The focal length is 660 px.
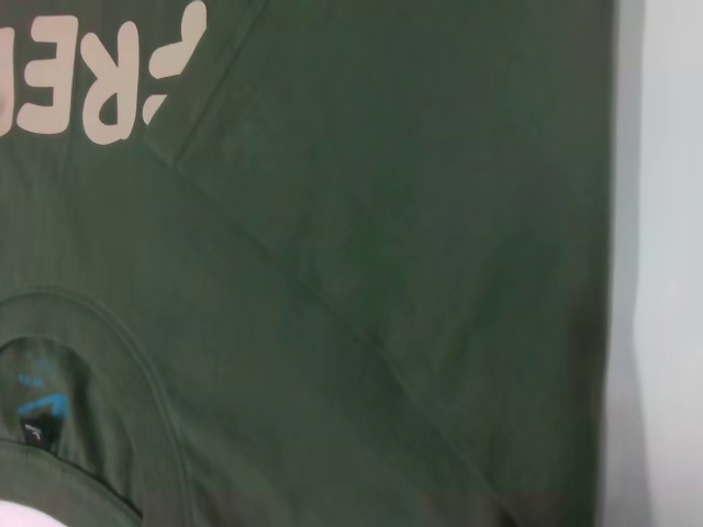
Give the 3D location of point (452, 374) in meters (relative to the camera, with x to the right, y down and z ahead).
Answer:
(0.029, 0.034, 0.208)

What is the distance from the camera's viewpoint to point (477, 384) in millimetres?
205

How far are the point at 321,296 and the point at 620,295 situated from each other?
3.81 inches

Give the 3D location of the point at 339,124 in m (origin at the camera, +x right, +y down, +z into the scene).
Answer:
(-0.006, -0.049, 0.231)

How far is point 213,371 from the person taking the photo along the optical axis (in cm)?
25.3

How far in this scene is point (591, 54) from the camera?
0.19 meters

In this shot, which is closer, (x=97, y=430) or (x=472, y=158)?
(x=472, y=158)

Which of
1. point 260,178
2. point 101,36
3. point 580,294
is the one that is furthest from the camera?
point 101,36

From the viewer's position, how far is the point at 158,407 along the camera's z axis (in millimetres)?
265

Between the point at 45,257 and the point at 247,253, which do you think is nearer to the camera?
the point at 247,253

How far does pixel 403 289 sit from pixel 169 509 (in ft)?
0.43

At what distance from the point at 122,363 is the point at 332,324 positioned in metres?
0.10

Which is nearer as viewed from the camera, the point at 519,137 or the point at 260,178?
the point at 519,137

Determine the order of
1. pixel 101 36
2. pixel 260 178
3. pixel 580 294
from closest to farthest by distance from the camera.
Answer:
pixel 580 294
pixel 260 178
pixel 101 36

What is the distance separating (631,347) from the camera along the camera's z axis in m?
0.19

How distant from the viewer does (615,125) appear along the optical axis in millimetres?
192

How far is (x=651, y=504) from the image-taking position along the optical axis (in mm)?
185

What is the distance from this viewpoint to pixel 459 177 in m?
0.21

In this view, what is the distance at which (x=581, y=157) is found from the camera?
0.19 meters

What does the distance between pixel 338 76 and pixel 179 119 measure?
0.07m

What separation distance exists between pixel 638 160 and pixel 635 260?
28mm

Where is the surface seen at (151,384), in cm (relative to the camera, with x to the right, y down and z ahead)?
(-8.3, 4.8, 26.8)
